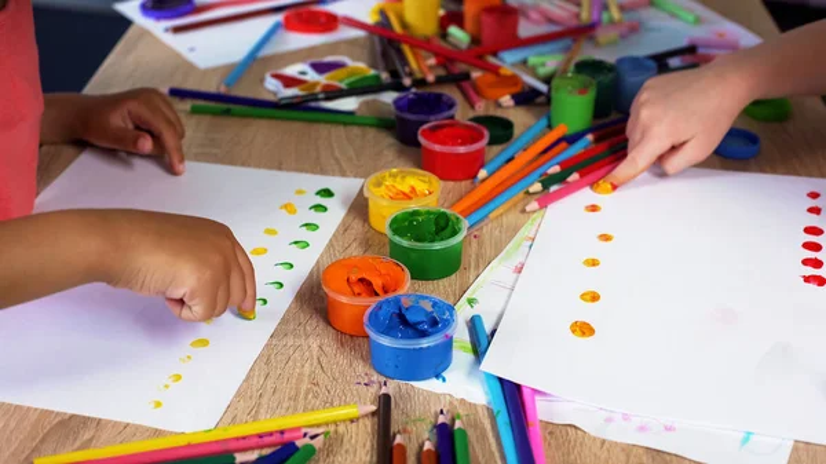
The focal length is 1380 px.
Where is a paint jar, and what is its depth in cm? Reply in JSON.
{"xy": [410, 336], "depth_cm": 82.1}
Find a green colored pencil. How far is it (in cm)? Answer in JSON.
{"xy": [291, 114], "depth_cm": 112.3}
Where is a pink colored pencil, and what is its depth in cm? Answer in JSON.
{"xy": [569, 189], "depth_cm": 100.1}
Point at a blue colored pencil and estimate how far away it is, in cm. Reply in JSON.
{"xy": [527, 181], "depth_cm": 100.3}
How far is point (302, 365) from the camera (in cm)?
83.7
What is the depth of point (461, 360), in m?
0.840
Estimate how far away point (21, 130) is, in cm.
98.1
